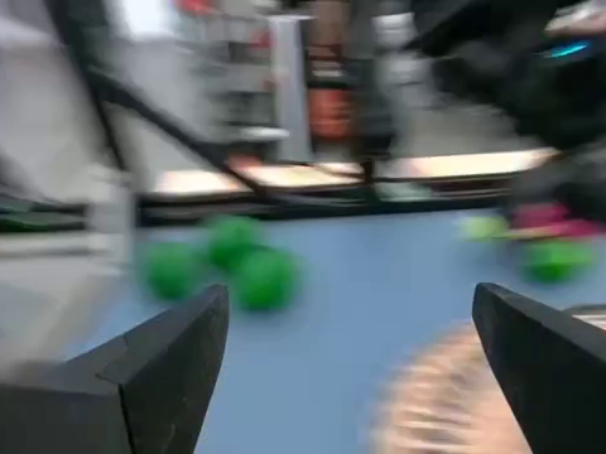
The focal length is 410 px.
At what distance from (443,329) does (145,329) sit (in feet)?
1.274

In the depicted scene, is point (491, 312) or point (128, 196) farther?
point (128, 196)

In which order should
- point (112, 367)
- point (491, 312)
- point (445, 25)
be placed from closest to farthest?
point (112, 367)
point (491, 312)
point (445, 25)

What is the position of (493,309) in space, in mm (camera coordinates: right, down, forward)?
(45, 20, 96)

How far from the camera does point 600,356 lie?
6.4 cm

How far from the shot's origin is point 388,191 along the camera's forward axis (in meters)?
0.607

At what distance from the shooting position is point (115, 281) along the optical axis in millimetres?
539

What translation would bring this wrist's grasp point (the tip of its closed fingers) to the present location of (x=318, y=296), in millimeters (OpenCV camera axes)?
(6, 62, 364)

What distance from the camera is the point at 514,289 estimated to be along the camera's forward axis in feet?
1.468

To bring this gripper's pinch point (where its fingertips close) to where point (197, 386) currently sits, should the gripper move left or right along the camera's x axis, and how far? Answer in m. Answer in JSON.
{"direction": "left", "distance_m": 0.035}

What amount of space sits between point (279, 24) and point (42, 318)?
85.00 inches

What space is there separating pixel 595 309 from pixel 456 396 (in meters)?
0.190

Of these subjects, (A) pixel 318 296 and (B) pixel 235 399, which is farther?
(A) pixel 318 296

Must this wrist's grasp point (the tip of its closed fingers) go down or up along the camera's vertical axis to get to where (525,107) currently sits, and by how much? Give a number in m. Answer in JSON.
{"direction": "up", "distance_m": 0.103}

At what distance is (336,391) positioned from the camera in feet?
1.217

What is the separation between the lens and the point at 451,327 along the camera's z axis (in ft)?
1.355

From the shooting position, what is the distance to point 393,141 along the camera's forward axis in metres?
0.564

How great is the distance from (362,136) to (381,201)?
3.95 inches

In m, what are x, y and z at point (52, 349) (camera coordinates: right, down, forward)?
(-0.275, 0.135, 0.450)

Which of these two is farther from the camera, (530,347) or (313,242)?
(313,242)

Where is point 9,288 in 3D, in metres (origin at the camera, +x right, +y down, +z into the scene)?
(-0.394, 0.082, 0.551)

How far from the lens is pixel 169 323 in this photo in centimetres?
7.9

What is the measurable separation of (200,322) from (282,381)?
32.7 cm

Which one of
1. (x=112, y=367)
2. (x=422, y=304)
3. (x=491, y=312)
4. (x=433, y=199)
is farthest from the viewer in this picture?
(x=433, y=199)

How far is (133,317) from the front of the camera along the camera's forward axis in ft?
1.573

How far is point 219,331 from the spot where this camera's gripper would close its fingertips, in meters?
0.035

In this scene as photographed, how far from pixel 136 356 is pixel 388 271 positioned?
1.475ft
